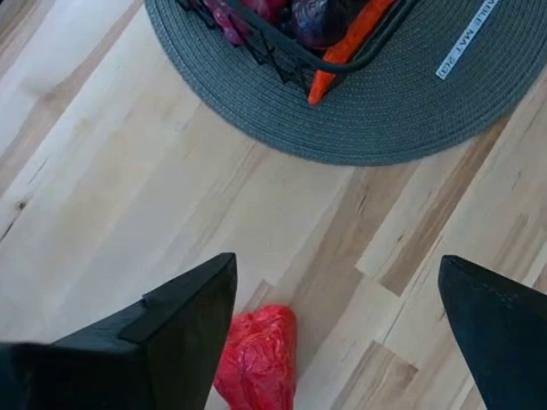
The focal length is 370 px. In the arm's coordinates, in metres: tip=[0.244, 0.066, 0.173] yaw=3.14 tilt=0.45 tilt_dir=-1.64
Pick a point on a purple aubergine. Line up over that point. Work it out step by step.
Purple aubergine: pixel (331, 21)
Going straight down, the gripper lands at: (319, 255)
Error right in the picture ≈ 0.005 m
Error up in the picture ≈ 0.146 m
Picture right, in the arm's axes = (cos(yaw), sin(yaw)) = (cos(3.14), sin(3.14)) = (-1.000, 0.002)
Picture up, in the arm's axes = (-sin(yaw), cos(yaw)) = (-0.002, -1.000)
Move = error right × picture right + error up × picture up = 0.005 × (-1.000, 0.002) + 0.146 × (-0.002, -1.000) = (-0.005, -0.146) m
Goal = tip + move = (0.244, 0.066) + (-0.005, -0.146) = (0.239, -0.080) m
Distance to move = √((-0.005)² + (-0.146)²) = 0.146 m
Already lined up (within 0.02 m)? 0.146 ≥ 0.02, so no
